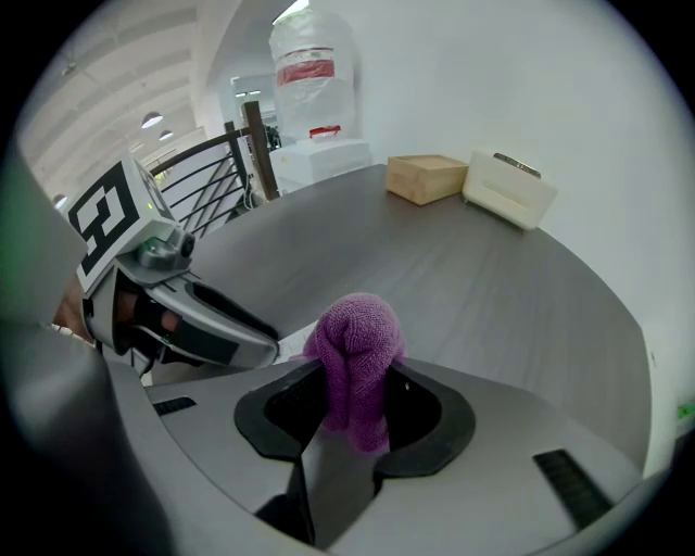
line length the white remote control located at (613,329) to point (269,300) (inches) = white remote control not found
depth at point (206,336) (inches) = 3.2
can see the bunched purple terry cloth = yep
